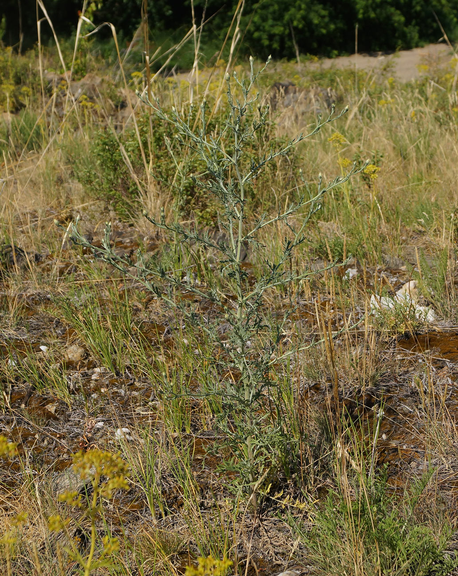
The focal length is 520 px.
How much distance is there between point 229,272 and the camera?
1494mm

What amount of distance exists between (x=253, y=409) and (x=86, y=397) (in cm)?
89

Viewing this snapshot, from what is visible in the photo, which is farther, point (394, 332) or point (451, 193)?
point (451, 193)

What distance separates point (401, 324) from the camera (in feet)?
7.60

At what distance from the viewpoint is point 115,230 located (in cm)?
377

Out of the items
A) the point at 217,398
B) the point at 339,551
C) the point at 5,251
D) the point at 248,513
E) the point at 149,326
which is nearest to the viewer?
the point at 339,551

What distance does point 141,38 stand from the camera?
37.6ft

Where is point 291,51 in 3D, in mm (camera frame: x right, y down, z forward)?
(1784, -6701, 14836)

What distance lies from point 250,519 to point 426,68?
7439 mm

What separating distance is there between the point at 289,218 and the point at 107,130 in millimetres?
1556

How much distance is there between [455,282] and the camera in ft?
8.70

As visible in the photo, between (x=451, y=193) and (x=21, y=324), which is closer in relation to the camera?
(x=21, y=324)

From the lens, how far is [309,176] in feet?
13.0

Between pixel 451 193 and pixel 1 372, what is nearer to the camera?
pixel 1 372

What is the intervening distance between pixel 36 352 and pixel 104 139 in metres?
1.89

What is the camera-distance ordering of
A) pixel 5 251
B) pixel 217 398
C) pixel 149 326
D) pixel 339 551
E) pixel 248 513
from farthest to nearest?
1. pixel 5 251
2. pixel 149 326
3. pixel 217 398
4. pixel 248 513
5. pixel 339 551

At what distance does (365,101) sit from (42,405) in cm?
460

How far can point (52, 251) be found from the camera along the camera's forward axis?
3447mm

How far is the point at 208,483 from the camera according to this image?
1.75 metres

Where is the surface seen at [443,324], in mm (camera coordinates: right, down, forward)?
(977, 165, 2389)

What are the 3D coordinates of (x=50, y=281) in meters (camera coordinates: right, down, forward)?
(-1.00, -0.04, 2.94)

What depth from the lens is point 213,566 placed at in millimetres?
1301

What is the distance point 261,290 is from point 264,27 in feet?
48.3
